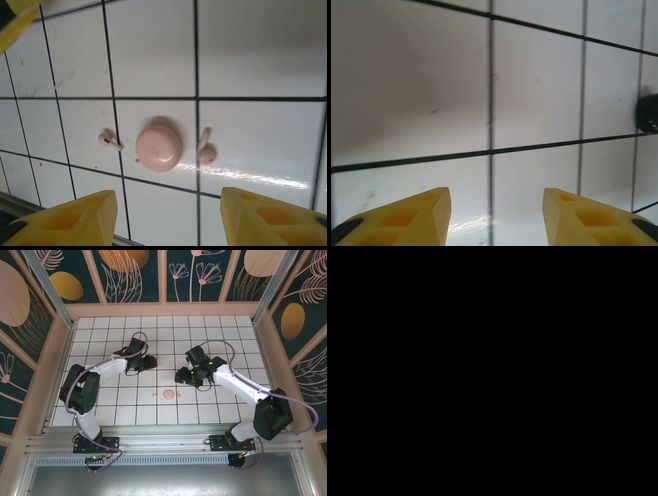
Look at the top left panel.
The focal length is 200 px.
What's the depth to the charging case at <158, 149> (inches)? Answer: 7.9 inches.
In this picture, how far from the camera is point <271, 17> (inches)? Answer: 5.9 inches.
Which sits closer to the camera, point <214, 42> or point <130, 42>, in this frame? Answer: Point <214, 42>.
the depth at point <102, 196> (inches)? Answer: 3.2 inches.
Is point <97, 206> located more distant from the camera compared to point <120, 121>? Answer: No.
How far from the camera would you say point <250, 36> is (inches)? Answer: 6.3 inches.
Point <250, 36> from the charging case at <158, 149>, distance (inches)? Answer: 5.0 inches.
How far off is point <120, 121> from point <214, 42> (inches)? Answer: 5.2 inches.
